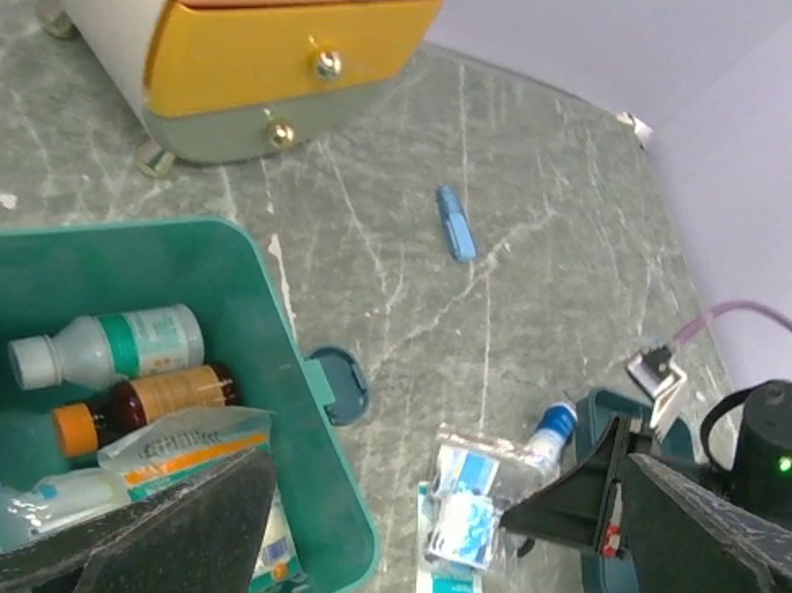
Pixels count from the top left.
If the robot's other arm moved the white bottle at pixel (101,351) into line with this gripper, toward which side of the image would it move it?
=> Right
Are the fingertips left or right of the brown bottle at pixel (93,424) from this viewpoint?
=> Right
Does a forward translation of 3.4 inches carry the gripper's fingertips past the point level with the white bottle at pixel (101,351)?
=> No
